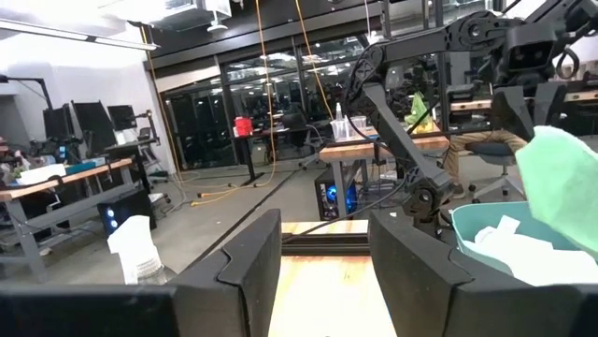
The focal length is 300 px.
Check the distance from my fingertips to the green cloth at <557, 160>.
Answer: About 32.4 centimetres.
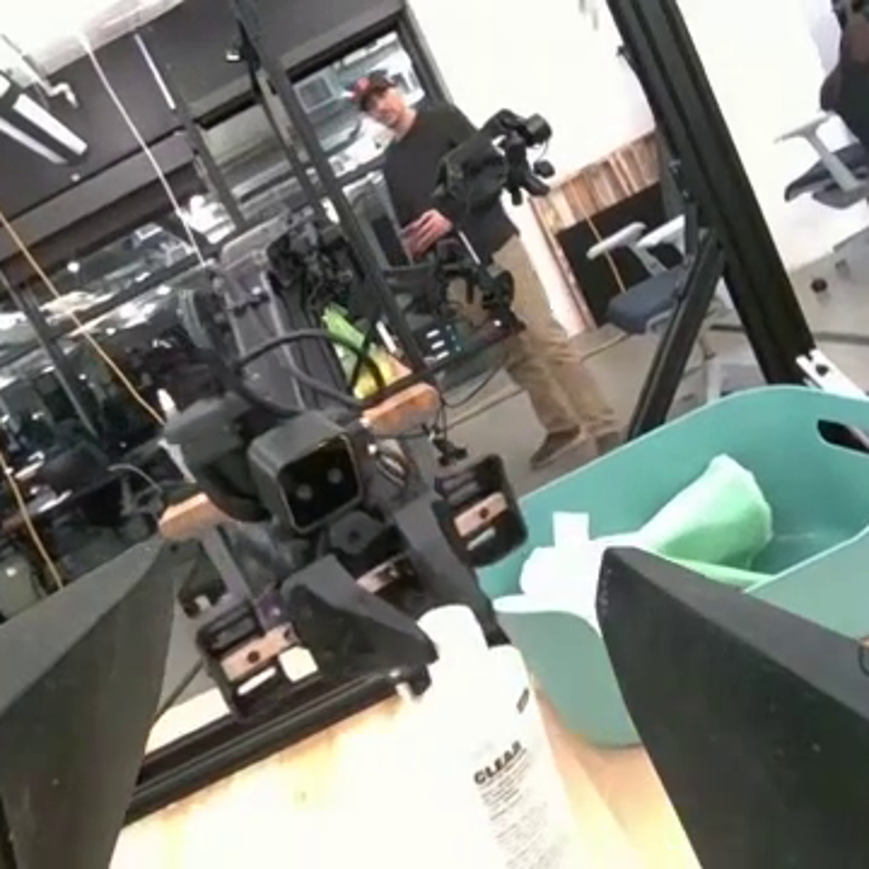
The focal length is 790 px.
Check the distance from my fingertips to the small white bottle at <488, 737>.
Answer: About 24.7 centimetres.
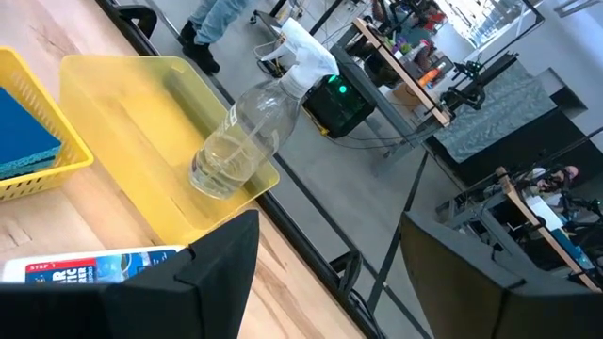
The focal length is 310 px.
Check the distance from my fingertips to the blue sponge at <30, 145>.
Answer: About 30.8 centimetres.
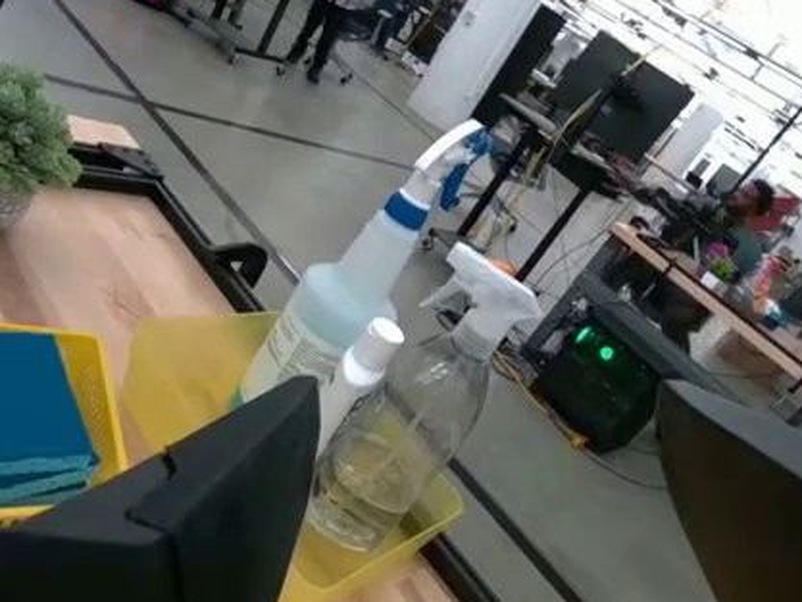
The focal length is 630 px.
Check the distance from my fingertips to the blue sponge at <14, 422>.
Answer: About 35.5 centimetres.
